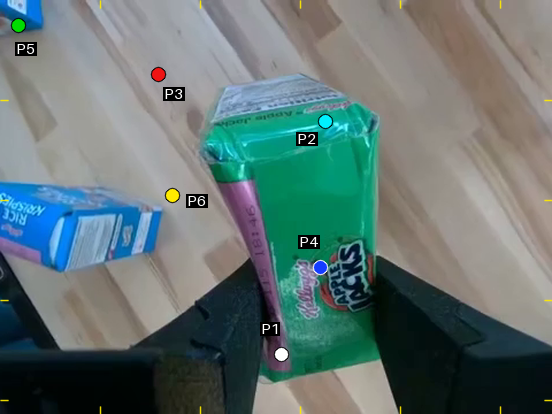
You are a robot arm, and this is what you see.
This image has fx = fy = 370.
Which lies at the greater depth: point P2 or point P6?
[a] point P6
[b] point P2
a
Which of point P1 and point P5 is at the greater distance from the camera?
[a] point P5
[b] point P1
a
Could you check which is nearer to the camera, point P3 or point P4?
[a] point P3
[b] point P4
b
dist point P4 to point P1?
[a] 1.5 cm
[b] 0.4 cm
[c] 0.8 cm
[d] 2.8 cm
d
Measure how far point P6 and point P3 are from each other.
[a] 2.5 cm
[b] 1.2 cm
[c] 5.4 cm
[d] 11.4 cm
d
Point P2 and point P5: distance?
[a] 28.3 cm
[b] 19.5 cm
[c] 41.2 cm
c
